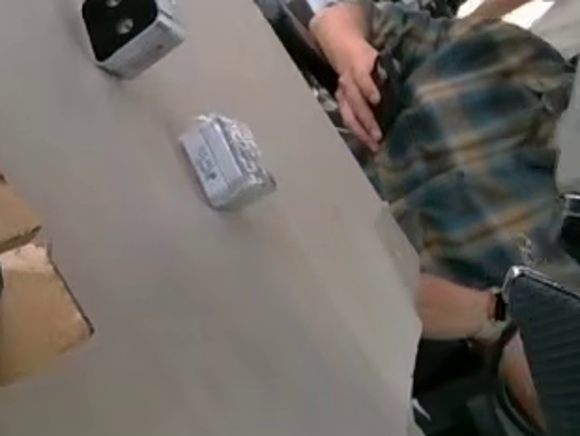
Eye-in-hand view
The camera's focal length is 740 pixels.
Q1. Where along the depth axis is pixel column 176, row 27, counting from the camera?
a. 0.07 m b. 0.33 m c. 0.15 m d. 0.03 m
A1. b.

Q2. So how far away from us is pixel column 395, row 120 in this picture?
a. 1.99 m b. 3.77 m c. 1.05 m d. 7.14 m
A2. c.

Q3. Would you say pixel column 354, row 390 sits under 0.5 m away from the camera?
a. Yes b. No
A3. a.

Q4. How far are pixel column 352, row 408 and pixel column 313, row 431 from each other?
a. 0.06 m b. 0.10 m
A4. a.

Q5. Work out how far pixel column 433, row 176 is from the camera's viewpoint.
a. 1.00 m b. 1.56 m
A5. a.

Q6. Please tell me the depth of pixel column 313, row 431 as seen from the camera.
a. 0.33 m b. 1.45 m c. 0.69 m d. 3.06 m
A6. a.

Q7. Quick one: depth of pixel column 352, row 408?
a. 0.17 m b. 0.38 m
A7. b.

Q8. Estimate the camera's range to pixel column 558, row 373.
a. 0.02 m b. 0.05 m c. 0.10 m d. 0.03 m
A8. c.

